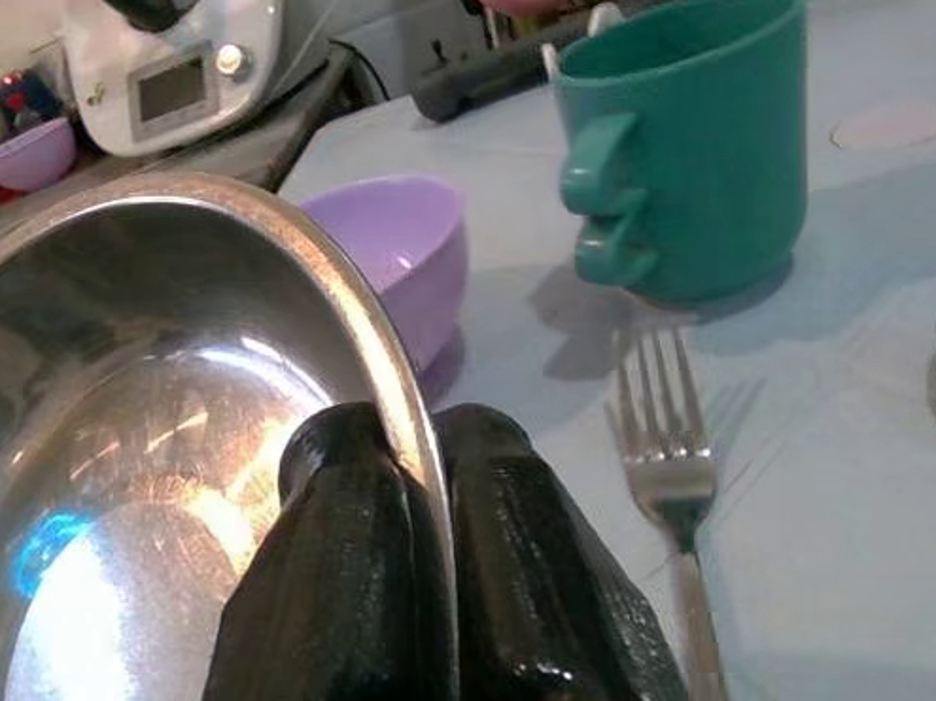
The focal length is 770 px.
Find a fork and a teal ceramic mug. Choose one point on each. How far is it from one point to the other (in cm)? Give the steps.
Fork: pixel (668, 456), depth ≈ 21.8 cm
Teal ceramic mug: pixel (681, 102), depth ≈ 23.0 cm
Offset across the image ≈ 10.6 cm
Depth offset = 23.0 − 21.8 = 1.2 cm
Distance = √(offset across the image² + depth offset²) = √(10.6² + 1.2²) = 10.7 cm
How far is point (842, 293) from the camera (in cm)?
26.0
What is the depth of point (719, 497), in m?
0.207
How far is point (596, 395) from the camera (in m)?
0.260
